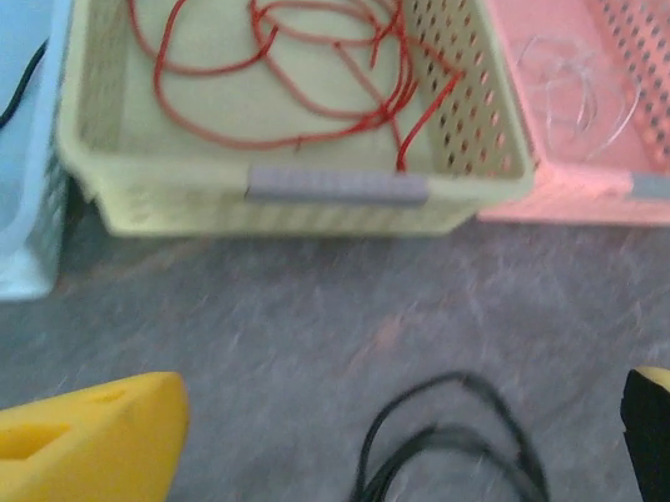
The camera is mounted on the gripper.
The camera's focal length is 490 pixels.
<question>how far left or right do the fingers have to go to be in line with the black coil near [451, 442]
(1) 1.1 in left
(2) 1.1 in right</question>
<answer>2</answer>
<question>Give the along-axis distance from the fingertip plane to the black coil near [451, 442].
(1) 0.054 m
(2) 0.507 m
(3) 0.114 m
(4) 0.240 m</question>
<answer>3</answer>
